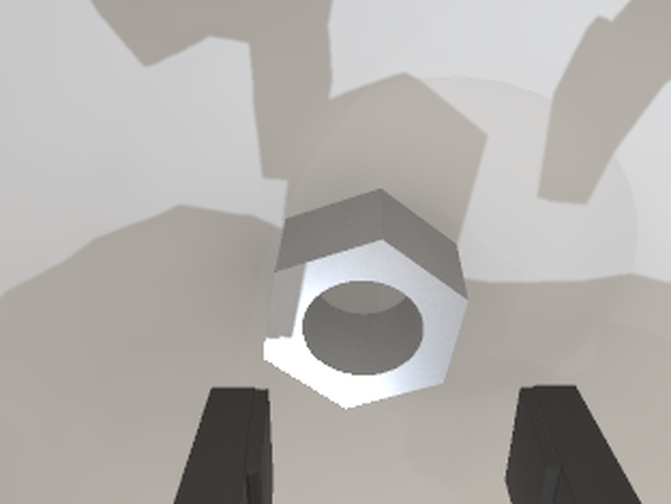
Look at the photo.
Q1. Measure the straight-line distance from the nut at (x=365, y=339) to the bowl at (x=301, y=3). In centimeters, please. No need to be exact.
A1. around 6 centimeters

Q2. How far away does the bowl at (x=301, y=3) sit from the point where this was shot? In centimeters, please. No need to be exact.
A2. around 10 centimeters

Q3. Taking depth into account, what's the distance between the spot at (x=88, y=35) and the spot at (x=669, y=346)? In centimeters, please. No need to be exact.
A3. around 12 centimeters

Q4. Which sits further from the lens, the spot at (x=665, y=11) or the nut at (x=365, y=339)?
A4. the nut at (x=365, y=339)

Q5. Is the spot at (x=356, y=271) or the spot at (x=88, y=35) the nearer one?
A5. the spot at (x=88, y=35)

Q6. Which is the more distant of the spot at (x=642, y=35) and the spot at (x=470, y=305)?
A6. the spot at (x=470, y=305)

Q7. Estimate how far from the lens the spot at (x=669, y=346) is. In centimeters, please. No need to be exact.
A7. around 14 centimeters

